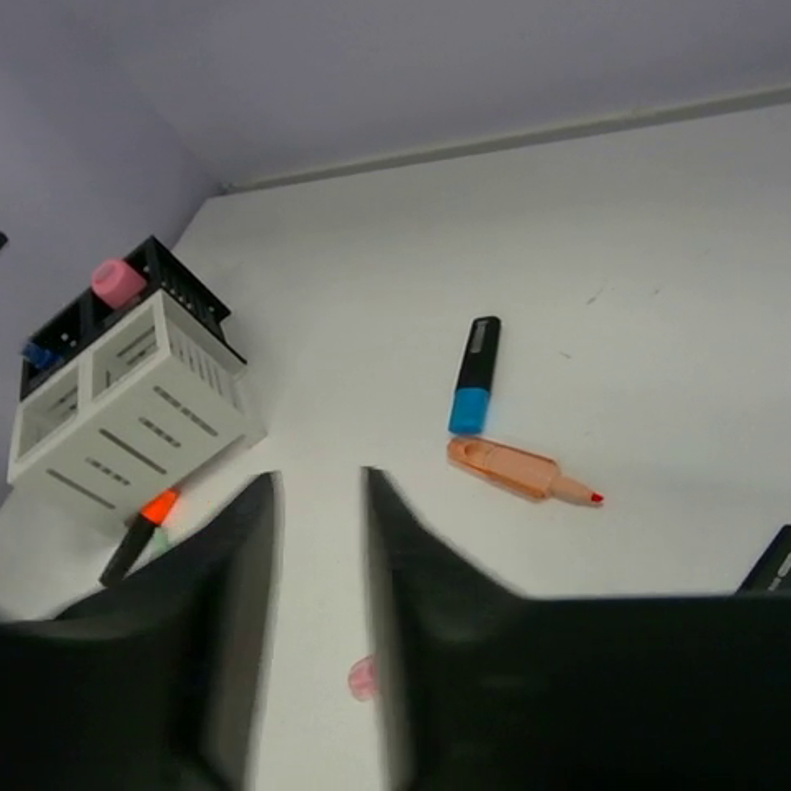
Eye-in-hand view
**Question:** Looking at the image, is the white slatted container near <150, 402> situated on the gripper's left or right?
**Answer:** It's left for the white slatted container near <150, 402>.

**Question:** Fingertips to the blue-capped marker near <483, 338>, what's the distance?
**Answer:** The fingertips are 37.9cm from the blue-capped marker near <483, 338>.

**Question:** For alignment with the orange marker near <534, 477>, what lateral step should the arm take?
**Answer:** For the orange marker near <534, 477>: 12.9cm right.

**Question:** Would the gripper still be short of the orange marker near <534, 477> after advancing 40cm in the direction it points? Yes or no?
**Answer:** no

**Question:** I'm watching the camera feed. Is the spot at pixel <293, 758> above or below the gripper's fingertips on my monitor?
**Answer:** The spot at pixel <293, 758> appears below the gripper's fingertips in the camera image.

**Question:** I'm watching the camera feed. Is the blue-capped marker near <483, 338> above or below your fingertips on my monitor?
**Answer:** In the 2D image, the blue-capped marker near <483, 338> is above the fingertips.

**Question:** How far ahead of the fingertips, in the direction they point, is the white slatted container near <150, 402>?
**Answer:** 26.8cm or so.

